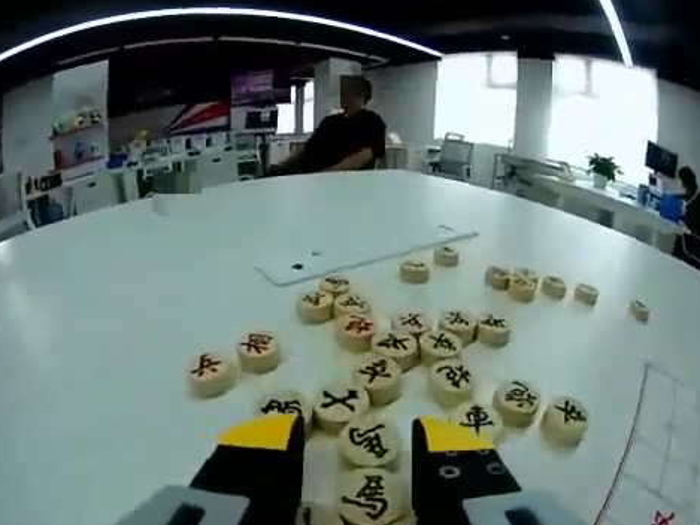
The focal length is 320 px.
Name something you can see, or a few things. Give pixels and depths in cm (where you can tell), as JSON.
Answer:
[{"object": "flat white strip", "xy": [348, 252], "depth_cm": 33.4}, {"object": "printed chessboard", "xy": [684, 479]}]

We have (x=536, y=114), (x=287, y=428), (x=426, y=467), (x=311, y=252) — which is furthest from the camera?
(x=536, y=114)

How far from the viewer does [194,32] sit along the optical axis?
11.012 feet

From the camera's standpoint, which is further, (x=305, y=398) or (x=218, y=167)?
(x=218, y=167)

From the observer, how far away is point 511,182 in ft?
13.46

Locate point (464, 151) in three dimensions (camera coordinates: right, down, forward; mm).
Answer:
(1581, -1541, 3962)

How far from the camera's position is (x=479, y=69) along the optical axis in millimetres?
4265

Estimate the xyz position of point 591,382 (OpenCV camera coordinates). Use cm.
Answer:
(15.8, 7.6, 14.9)

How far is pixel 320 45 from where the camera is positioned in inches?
188.05

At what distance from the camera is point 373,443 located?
11.4cm

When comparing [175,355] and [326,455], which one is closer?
[326,455]

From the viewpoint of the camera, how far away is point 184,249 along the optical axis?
0.34 m

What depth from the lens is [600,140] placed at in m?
3.05

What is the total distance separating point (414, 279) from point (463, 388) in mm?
142

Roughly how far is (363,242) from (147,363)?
264mm

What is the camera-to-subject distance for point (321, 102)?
571.7cm

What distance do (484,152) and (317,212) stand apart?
4.80 m

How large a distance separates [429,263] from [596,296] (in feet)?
0.59
